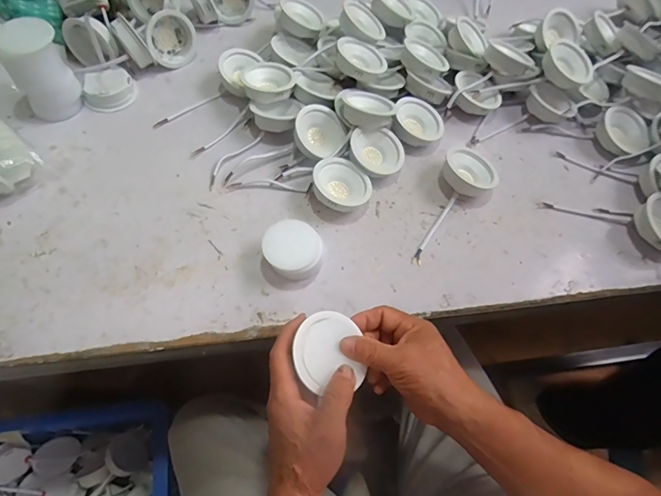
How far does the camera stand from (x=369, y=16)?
595 millimetres

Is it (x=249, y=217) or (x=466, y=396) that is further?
(x=249, y=217)

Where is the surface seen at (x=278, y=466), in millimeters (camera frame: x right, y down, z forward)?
(-40, 167, 319)

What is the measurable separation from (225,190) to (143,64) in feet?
0.749

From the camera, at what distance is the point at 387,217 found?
1.657 feet

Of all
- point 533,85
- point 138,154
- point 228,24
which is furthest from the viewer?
point 228,24

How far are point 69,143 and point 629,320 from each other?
119.0 centimetres

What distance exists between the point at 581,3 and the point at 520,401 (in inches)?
38.11

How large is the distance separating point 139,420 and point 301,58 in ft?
2.158

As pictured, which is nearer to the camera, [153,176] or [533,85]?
[153,176]

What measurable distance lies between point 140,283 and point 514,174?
18.64 inches

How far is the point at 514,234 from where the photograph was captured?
1.650 ft

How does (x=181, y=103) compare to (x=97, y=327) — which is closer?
(x=97, y=327)

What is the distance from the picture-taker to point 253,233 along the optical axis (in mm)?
484

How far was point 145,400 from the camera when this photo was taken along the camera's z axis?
718 millimetres

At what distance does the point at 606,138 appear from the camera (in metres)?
0.571

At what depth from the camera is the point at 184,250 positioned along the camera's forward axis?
1.536ft

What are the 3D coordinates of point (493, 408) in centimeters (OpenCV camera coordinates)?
(13.2, 12.9, 33.7)

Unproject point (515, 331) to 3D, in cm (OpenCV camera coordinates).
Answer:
(51.0, 23.0, 115.3)

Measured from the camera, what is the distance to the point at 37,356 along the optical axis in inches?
15.99

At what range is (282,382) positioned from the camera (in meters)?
0.338

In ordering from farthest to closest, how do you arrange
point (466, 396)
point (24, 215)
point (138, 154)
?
point (138, 154) → point (24, 215) → point (466, 396)

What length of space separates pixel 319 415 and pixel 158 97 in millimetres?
479
